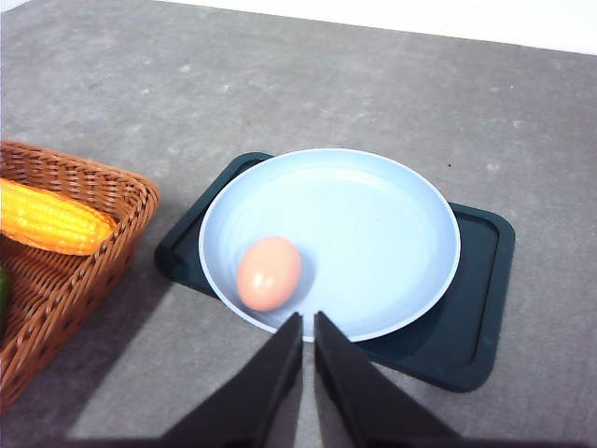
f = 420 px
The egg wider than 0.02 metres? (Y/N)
Y
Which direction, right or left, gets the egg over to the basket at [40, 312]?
left
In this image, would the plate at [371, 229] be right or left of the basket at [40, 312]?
right
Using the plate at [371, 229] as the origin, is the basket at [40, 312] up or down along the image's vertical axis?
down
